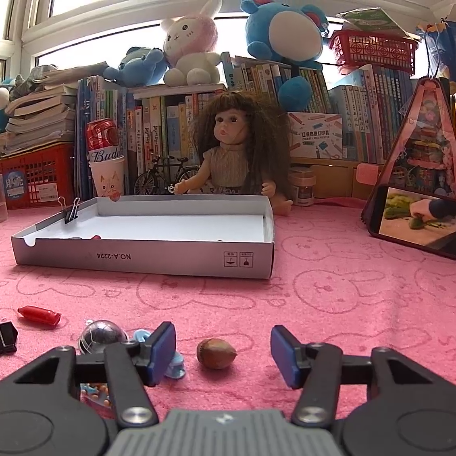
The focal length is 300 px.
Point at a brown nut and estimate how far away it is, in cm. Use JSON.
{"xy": [216, 354], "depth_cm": 16.5}
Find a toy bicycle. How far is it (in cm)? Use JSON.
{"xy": [165, 175], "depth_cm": 64.5}
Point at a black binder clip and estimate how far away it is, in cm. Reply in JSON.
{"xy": [70, 214], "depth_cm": 41.5}
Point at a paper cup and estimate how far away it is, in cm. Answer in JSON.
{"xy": [105, 165], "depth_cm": 55.9}
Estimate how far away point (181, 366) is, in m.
0.16
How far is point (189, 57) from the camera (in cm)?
60.6
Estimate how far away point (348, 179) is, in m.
0.58
